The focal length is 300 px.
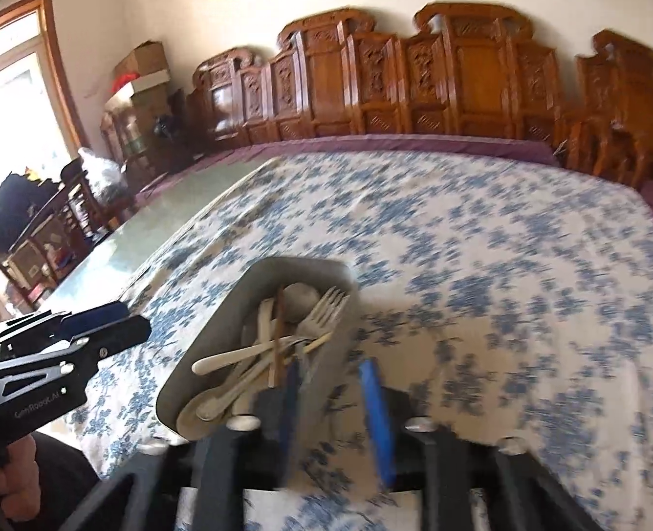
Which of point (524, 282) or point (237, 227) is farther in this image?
point (237, 227)

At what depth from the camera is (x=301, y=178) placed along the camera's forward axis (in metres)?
0.66

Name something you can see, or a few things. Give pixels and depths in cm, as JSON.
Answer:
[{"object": "grey metal tray", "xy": [217, 340], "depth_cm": 27.6}, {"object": "metal fork", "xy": [327, 308], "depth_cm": 29.9}]

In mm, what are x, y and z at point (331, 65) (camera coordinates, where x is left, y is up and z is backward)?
(-20, 973, -1229)

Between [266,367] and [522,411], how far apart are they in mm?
227

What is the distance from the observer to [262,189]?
65.7 centimetres

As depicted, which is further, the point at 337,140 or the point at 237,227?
the point at 337,140

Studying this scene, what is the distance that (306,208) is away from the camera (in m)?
0.53

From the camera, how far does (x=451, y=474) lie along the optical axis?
56 mm

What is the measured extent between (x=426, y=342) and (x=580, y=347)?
16.6cm

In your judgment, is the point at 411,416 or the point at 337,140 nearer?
the point at 411,416

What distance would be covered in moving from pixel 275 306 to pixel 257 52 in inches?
65.98

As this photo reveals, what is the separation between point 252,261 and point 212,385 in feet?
0.68

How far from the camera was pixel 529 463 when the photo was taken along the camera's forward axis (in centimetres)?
5.5

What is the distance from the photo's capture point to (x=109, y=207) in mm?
1455

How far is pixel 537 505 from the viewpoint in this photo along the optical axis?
41 millimetres

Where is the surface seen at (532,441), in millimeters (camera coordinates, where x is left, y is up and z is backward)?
(-160, -132, -162)

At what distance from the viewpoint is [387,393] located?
0.10 m
